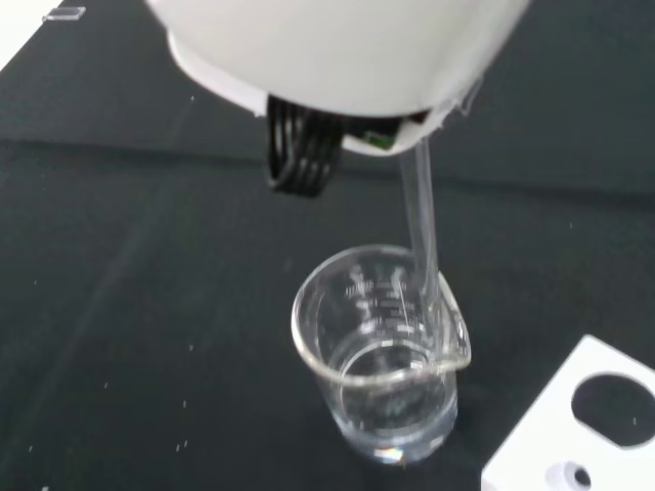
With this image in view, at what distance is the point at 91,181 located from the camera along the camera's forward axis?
483mm

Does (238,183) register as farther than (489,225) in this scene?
Yes

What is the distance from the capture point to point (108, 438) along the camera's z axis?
0.351 metres

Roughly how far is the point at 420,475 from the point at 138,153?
0.326 metres

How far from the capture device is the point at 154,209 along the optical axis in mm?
452

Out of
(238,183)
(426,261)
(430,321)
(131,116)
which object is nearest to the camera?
(426,261)

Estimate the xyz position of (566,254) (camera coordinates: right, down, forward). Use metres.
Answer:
(0.138, 0.005, 0.369)

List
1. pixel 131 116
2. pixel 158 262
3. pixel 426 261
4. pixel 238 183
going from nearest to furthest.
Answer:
pixel 426 261 → pixel 158 262 → pixel 238 183 → pixel 131 116

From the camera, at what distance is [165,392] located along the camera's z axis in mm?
362

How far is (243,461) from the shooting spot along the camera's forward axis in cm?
32.8

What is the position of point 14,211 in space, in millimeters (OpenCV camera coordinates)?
(-239, -27, 478)

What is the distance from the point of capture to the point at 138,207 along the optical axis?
45.6 cm

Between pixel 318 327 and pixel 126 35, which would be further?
pixel 126 35

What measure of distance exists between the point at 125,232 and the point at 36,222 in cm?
7.6

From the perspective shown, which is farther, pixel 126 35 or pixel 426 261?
pixel 126 35

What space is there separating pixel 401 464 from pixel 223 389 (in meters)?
0.109

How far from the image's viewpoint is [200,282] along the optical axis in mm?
405

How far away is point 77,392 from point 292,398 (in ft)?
0.430

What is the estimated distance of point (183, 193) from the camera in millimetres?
457

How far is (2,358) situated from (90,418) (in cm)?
8.3

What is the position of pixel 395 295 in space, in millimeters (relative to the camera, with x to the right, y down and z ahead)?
(31, 23, 296)

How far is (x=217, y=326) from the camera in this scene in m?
0.382

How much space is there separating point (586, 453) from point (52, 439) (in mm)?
284
